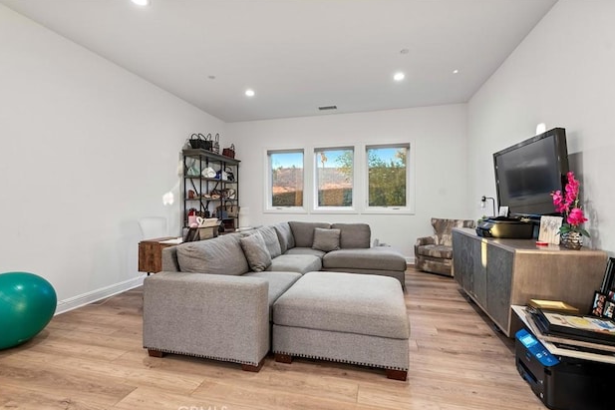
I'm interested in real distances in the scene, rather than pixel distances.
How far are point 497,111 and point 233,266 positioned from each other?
364 centimetres

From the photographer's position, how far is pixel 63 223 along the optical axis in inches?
109

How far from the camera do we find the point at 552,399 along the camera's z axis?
1455mm

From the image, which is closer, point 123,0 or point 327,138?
point 123,0

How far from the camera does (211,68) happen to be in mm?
3389

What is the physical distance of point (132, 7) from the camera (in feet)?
7.66

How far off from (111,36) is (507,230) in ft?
13.9

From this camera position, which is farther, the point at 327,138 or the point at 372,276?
the point at 327,138

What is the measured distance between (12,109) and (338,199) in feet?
14.4

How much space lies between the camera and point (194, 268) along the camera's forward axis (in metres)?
2.02

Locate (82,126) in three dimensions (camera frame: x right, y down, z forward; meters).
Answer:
(-2.45, -0.85, 2.97)

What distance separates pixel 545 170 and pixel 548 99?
711 mm

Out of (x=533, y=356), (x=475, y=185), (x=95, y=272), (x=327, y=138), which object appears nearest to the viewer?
(x=533, y=356)

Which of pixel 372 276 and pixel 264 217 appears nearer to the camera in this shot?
pixel 372 276

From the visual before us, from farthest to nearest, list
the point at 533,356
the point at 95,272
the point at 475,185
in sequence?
the point at 475,185 → the point at 95,272 → the point at 533,356

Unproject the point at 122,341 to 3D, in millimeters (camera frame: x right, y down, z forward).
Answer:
(-1473, 1085, 2150)

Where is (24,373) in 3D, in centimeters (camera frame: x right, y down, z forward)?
(-182, 109, 174)

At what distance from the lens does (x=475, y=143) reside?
4249 mm

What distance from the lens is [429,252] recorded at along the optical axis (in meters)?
4.14

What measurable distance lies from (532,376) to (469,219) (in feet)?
10.6

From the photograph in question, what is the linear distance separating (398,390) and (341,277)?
897mm

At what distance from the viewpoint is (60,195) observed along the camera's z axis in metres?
2.76

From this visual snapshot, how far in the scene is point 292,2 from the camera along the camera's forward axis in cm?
227
